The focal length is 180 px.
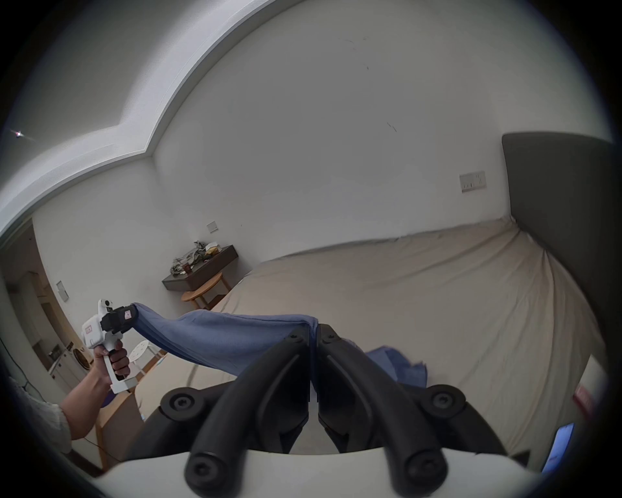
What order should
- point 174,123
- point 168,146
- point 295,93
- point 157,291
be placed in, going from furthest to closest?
point 157,291 > point 168,146 > point 174,123 > point 295,93

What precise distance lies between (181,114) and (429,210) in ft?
7.655

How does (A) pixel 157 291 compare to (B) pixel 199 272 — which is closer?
(B) pixel 199 272

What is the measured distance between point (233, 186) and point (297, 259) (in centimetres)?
81.6

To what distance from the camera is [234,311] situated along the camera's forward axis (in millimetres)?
1017

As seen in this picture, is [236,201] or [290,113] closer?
[290,113]

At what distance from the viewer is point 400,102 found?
2.305ft

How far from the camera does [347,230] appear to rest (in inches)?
47.41

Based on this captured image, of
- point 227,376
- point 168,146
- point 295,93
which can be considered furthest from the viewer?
point 168,146

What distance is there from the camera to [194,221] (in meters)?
1.859

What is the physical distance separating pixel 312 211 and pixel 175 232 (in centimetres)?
193.1

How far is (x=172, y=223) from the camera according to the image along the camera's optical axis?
77.72 inches

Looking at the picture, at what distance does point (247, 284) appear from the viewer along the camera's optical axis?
4.338 feet

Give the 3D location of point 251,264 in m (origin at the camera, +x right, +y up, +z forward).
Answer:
(-0.587, -0.150, 1.772)

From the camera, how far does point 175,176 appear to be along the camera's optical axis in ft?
5.438

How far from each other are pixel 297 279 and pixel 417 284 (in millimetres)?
676

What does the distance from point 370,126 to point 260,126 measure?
0.735 meters

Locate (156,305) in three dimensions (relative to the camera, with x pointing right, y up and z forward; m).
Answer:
(-1.858, -0.677, 1.645)

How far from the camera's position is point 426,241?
0.885 m

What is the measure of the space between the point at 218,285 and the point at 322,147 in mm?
1466

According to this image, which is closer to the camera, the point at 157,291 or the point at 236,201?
the point at 236,201

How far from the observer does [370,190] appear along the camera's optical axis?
3.350ft

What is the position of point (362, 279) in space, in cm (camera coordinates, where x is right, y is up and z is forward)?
(24.3, -14.4, 83.6)
